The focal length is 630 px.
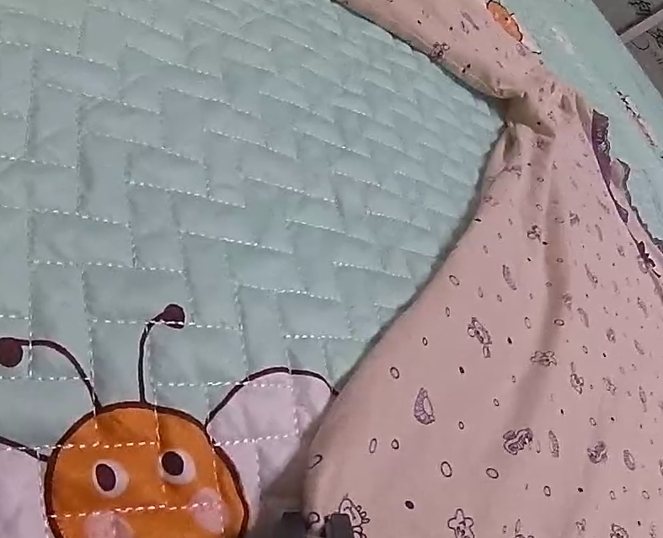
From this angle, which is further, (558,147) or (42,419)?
(558,147)

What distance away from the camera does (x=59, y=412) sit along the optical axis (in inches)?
5.03

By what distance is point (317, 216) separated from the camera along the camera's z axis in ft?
0.747

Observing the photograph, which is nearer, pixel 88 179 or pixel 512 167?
pixel 88 179

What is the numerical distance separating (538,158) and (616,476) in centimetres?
20.5

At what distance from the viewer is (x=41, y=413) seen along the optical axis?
4.92 inches

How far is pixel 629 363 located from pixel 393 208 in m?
0.228

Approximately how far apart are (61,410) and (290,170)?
0.130 m

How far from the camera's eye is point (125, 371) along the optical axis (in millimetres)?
145

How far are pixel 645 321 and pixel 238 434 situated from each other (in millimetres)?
406

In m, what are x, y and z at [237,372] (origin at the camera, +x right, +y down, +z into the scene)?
(-0.025, 0.028, 0.167)

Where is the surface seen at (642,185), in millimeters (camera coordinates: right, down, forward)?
(373, -113, 692)

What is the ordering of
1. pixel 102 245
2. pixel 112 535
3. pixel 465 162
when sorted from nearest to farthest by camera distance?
1. pixel 112 535
2. pixel 102 245
3. pixel 465 162

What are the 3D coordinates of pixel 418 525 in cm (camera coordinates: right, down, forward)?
(2.7, 7.8, 18.0)

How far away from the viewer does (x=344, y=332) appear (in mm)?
204

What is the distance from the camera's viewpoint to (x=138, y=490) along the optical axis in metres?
0.132

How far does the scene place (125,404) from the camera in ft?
0.460

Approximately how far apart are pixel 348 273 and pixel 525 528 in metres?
0.122

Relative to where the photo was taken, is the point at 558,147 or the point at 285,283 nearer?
the point at 285,283

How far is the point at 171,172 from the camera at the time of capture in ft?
0.615

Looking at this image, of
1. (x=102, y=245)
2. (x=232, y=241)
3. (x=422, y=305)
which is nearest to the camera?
(x=102, y=245)

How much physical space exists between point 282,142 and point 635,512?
0.271m

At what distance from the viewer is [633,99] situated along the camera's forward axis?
1.009 m
